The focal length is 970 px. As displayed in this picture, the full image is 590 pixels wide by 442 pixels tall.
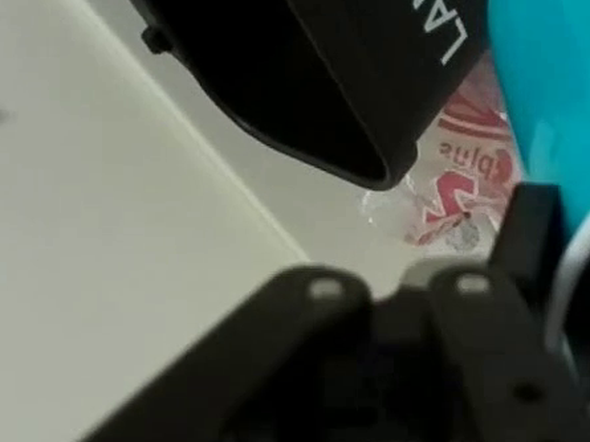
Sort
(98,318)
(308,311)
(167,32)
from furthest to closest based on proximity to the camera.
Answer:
1. (98,318)
2. (167,32)
3. (308,311)

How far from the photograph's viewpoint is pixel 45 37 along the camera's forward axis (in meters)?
0.59

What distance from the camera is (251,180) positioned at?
69.6 centimetres

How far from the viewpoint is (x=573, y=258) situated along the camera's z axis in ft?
0.45

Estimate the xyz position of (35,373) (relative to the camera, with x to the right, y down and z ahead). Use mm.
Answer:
(-159, 93, 626)

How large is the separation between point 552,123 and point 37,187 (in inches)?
19.14

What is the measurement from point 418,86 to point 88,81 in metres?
0.29

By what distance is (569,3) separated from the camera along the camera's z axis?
0.573 feet

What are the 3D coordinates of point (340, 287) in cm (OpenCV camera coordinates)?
(0.6, 0.8, 12.6)

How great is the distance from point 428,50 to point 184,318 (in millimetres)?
348

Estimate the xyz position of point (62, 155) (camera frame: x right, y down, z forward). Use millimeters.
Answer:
(-143, -42, 614)

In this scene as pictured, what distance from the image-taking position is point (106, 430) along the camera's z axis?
0.322 ft

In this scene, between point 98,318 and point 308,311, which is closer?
point 308,311

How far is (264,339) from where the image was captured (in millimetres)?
114

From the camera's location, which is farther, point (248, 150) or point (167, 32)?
point (248, 150)

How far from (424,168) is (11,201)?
0.26 meters

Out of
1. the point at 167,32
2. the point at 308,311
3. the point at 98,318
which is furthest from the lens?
the point at 98,318

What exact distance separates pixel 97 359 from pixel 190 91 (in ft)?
0.60

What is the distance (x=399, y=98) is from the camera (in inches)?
15.44

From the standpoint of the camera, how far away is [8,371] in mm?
616

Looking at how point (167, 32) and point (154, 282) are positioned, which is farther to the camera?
point (154, 282)

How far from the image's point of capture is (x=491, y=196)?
481 mm

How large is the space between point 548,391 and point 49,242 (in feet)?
1.80
